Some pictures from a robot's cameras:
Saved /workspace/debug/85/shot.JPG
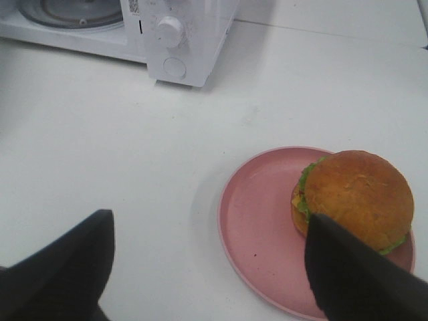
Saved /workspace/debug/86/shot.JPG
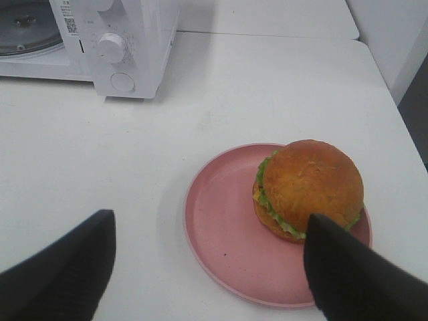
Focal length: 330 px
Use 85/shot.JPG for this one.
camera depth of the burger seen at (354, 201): 28.9 cm.
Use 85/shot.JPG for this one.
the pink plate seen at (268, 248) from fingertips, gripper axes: Right: 6.2 cm / down: 15.9 cm / forward: 19.9 cm.
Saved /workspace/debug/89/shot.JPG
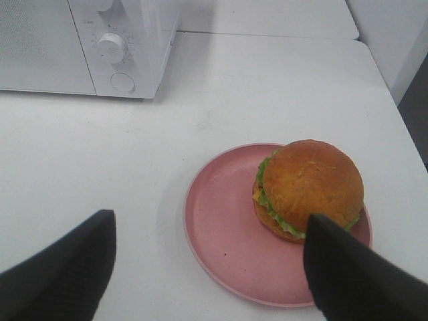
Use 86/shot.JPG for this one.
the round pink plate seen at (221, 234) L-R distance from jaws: Right: 1.2 cm.
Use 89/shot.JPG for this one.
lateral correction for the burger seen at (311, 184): Right: 9.2 cm.
